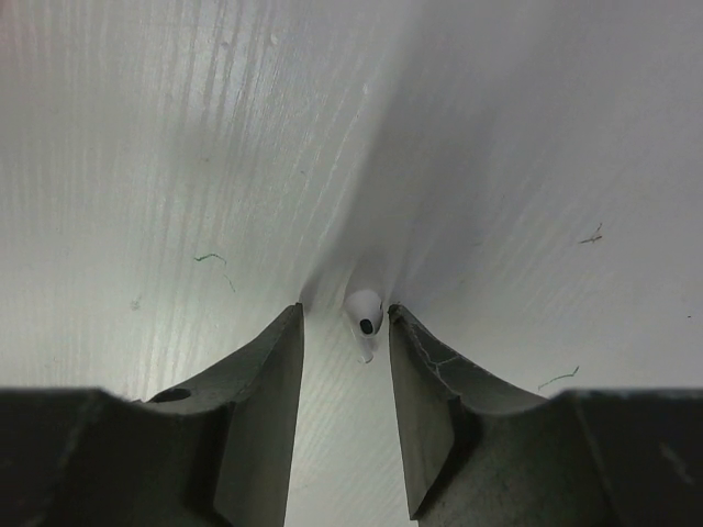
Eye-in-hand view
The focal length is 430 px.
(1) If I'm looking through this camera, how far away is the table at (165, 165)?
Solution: 131 mm
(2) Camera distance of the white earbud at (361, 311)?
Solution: 149 mm
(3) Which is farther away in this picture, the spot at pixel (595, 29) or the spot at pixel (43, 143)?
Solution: The spot at pixel (43, 143)
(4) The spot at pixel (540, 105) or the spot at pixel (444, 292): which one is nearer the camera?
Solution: The spot at pixel (540, 105)
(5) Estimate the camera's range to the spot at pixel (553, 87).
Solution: 112 mm
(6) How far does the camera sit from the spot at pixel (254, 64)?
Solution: 115 mm
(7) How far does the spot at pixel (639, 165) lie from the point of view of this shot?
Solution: 120 mm
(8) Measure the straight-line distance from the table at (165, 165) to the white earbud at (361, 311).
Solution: 79 mm
